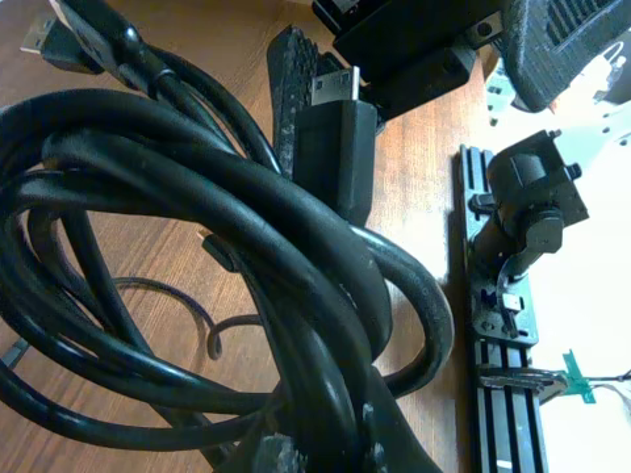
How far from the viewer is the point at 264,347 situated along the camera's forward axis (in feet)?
1.314

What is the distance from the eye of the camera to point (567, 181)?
337 mm

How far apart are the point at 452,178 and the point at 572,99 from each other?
6.530ft

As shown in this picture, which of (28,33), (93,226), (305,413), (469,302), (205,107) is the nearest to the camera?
(305,413)

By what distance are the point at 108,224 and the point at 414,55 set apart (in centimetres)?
38.9

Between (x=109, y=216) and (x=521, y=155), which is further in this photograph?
(x=109, y=216)

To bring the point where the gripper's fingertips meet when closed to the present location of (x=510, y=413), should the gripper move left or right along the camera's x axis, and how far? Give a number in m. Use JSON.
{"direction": "right", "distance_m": 0.171}

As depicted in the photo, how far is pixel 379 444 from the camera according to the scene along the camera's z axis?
0.061m

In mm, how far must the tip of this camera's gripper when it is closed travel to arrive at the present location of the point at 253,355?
315

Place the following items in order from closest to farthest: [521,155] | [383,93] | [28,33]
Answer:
[383,93] → [521,155] → [28,33]

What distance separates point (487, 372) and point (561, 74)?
1.104 feet

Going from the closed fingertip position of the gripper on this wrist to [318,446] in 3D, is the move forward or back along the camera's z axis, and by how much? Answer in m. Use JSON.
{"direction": "back", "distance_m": 0.019}

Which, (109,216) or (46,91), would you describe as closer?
(109,216)

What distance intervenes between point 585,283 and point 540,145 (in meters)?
1.527

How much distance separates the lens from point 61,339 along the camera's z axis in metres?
0.108

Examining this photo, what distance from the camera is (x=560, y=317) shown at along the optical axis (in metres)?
1.487

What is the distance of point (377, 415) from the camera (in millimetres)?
70

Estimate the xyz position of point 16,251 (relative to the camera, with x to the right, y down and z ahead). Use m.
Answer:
(-0.065, 0.003, 0.096)

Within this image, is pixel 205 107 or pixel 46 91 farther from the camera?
pixel 46 91

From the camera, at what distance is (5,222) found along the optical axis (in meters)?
0.092

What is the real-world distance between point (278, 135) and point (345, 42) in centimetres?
6.6

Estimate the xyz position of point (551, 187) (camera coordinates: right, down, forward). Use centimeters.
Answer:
(19.6, -4.1, 34.2)

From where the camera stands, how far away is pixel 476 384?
38.4 cm

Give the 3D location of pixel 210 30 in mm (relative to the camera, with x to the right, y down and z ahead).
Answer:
(-177, -350, 735)

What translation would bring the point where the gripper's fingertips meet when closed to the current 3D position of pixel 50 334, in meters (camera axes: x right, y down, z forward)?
(-0.069, -0.010, 0.011)

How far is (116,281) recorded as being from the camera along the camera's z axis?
1.391 feet

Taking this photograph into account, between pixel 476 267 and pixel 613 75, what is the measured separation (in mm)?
2442
